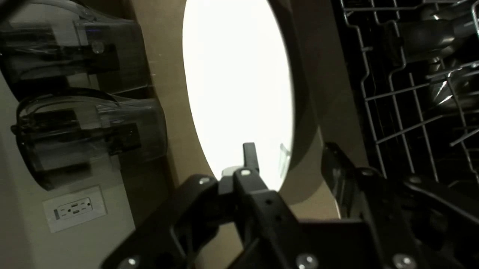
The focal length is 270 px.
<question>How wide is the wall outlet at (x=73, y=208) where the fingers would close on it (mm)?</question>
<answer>About 78 millimeters</answer>
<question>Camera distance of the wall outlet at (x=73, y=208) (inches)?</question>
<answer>About 26.1 inches</answer>
